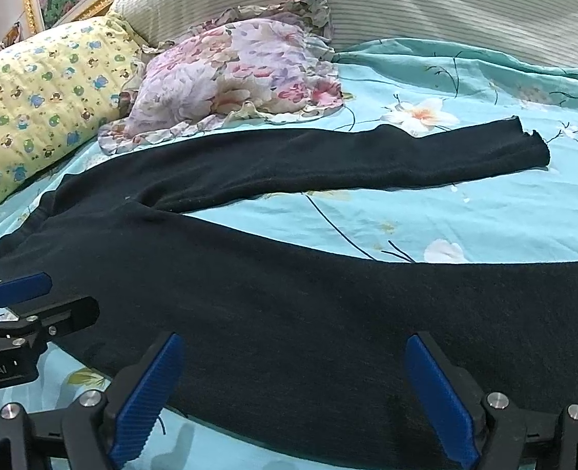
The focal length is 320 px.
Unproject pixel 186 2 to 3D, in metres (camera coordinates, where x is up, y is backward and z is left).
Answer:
(0.514, -0.529, 0.227)

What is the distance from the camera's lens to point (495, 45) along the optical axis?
40.8 centimetres

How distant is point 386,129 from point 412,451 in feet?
1.047

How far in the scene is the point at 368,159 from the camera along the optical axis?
30.2 centimetres

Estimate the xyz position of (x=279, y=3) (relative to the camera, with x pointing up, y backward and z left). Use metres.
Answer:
(0.434, -0.473, 0.019)

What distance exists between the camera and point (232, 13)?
0.512 m

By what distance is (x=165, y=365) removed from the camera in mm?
92

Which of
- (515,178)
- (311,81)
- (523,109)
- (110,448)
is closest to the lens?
(110,448)

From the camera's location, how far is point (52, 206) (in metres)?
0.380

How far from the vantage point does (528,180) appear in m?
0.224

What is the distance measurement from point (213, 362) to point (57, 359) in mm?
130

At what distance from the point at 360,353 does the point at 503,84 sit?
1.678 ft

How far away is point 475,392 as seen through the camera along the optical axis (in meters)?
0.070

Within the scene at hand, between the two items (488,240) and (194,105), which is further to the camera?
(194,105)

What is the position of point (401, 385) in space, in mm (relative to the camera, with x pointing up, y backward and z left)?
(-70, -128, -52)

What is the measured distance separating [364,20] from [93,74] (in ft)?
1.880

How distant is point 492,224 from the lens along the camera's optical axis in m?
0.195

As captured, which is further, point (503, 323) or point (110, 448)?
point (503, 323)

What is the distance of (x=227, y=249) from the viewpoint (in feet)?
0.763

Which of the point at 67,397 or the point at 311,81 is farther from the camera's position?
the point at 311,81

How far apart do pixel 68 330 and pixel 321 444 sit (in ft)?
0.478

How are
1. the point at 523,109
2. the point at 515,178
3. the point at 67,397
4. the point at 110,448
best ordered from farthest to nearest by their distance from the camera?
the point at 523,109, the point at 515,178, the point at 67,397, the point at 110,448

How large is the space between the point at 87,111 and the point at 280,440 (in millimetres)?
685
